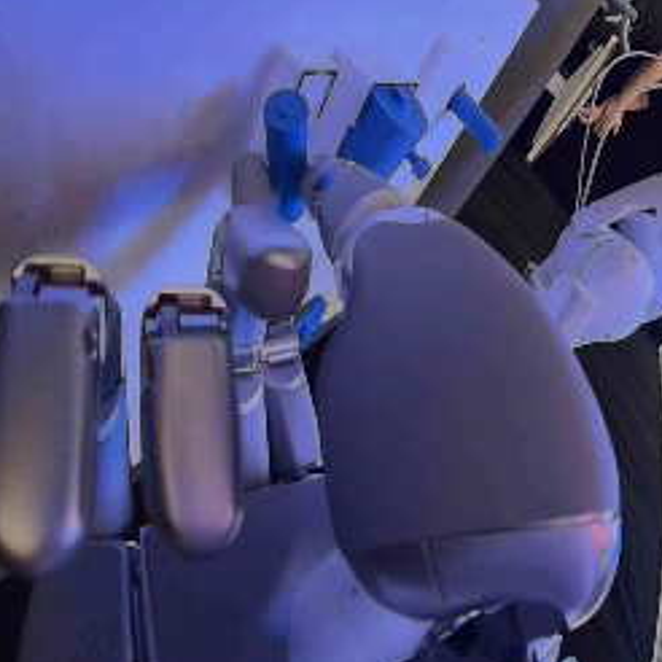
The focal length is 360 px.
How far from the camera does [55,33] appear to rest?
0.054 metres

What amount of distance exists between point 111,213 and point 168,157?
25 mm

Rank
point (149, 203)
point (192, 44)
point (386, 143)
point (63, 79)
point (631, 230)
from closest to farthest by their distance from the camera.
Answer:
point (63, 79) < point (192, 44) < point (149, 203) < point (386, 143) < point (631, 230)

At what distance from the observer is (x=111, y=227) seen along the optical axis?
10.8 centimetres

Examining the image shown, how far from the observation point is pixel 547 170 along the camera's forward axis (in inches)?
83.05

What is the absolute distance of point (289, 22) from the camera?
0.101 m

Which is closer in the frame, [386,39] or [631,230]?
[386,39]

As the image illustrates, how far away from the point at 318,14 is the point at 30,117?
0.313 feet

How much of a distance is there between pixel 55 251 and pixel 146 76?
5.4cm

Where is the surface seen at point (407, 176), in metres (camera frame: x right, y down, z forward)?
(0.063, -0.100, 0.279)

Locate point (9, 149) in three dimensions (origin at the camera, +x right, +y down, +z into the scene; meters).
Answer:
(-0.079, -0.033, 0.062)

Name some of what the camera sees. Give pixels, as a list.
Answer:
- small blue peg (289, 133)

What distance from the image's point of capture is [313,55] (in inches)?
4.41

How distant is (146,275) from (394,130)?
0.378 ft

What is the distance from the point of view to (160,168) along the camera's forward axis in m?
0.107

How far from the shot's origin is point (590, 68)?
107.3 cm

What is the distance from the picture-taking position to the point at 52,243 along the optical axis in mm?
91

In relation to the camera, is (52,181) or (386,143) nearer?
(52,181)
